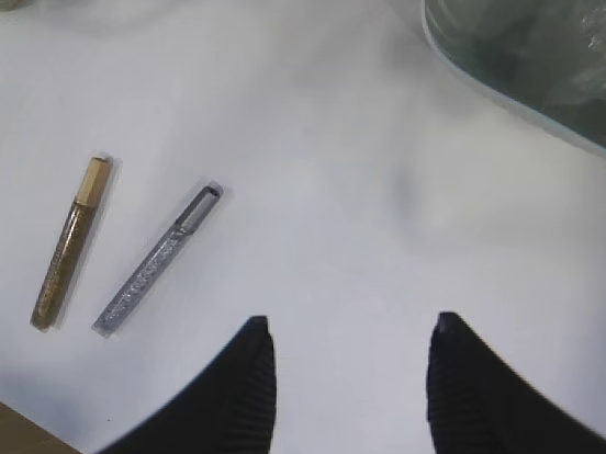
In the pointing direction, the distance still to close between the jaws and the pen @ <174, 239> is 8.7 inches.
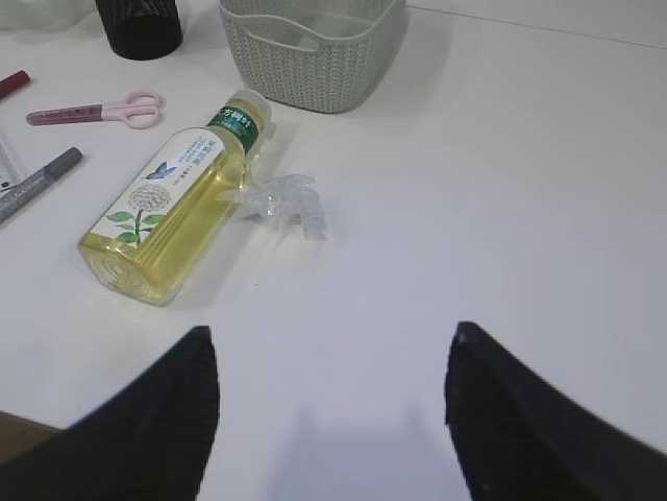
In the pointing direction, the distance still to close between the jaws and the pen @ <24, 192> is 12.2 inches.
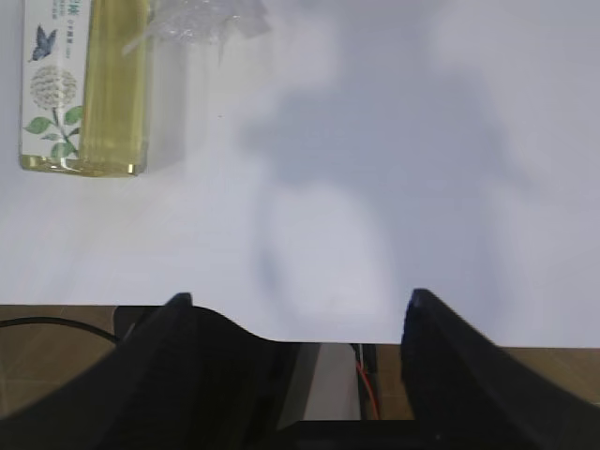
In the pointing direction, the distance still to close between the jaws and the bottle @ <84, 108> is 6.6 inches.
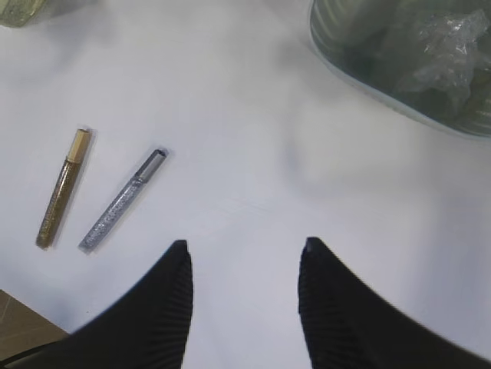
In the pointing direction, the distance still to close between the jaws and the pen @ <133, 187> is 8.8 inches.
